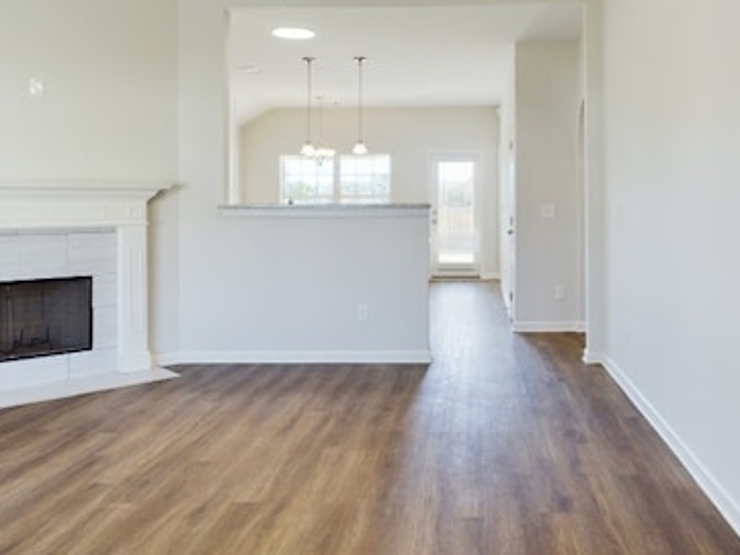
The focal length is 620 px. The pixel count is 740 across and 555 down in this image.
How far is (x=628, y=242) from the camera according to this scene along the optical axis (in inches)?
143

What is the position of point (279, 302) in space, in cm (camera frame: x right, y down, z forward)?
(-65, 16, 490)

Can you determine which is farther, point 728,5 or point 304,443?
point 304,443

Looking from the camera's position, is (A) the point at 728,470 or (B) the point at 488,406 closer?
(A) the point at 728,470

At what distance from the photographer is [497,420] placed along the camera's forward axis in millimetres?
3471

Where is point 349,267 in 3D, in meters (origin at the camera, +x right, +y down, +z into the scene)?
(-0.13, -0.10, 4.81)

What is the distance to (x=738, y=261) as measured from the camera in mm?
2039

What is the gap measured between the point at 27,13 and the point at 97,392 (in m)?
2.51

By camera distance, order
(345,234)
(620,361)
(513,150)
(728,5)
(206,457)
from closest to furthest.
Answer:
(728,5), (206,457), (620,361), (345,234), (513,150)

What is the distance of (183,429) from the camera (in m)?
3.62

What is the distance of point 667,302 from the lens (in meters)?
2.92

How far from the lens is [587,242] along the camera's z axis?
4467 millimetres

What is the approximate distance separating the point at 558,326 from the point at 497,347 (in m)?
0.81

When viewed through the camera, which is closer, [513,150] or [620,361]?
[620,361]

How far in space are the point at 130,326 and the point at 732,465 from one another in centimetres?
395

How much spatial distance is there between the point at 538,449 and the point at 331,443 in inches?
40.5

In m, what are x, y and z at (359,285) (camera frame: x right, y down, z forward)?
(-0.05, 0.04, 4.82)

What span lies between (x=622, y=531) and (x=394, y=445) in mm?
1234

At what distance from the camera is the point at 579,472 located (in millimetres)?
2760

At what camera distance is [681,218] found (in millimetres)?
2644

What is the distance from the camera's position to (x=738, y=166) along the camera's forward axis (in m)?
2.00

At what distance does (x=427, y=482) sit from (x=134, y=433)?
1.69 meters

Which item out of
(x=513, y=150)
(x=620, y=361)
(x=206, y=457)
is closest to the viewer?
(x=206, y=457)
